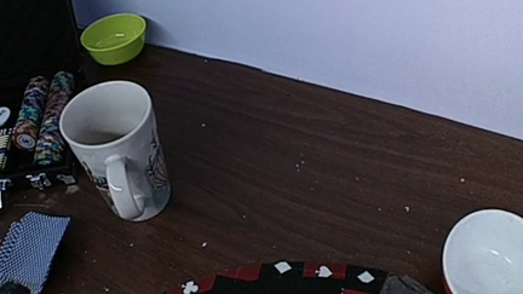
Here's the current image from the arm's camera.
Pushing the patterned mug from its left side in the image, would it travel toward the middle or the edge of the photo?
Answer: The middle
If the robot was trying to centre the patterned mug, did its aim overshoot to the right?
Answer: Yes
